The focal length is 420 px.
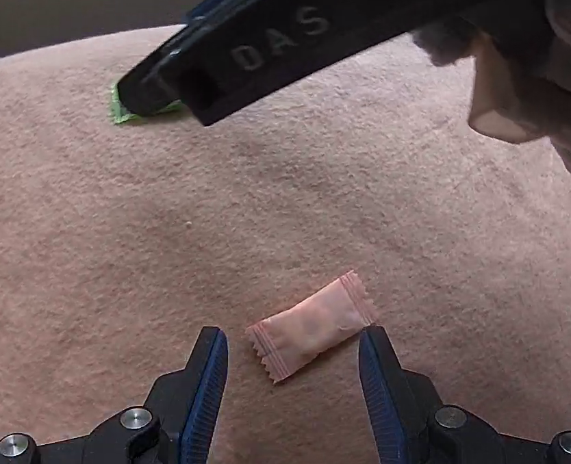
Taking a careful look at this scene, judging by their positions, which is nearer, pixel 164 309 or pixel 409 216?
pixel 164 309

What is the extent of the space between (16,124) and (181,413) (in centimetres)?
15.9

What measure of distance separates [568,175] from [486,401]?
164 millimetres

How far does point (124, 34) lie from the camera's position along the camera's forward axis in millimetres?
199

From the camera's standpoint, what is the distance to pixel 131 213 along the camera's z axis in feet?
0.52

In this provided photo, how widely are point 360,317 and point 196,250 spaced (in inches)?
2.67

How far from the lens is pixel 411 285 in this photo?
17.2 centimetres

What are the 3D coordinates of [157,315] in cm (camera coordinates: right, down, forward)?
(-4.6, 3.0, 14.5)

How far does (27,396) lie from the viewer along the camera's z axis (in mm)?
121

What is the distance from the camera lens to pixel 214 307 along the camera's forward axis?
0.15 metres

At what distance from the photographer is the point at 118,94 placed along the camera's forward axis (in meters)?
0.14

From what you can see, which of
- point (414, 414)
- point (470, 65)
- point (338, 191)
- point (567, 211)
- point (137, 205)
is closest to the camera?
point (414, 414)

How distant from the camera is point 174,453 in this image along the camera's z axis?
70 millimetres

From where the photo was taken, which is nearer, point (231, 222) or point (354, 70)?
point (231, 222)

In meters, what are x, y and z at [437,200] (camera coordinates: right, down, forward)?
(0.073, -0.015, 0.194)

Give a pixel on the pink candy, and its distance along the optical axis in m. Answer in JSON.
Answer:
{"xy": [312, 326], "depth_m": 0.151}

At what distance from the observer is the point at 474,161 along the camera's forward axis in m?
0.21

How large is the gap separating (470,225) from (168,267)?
0.461 feet
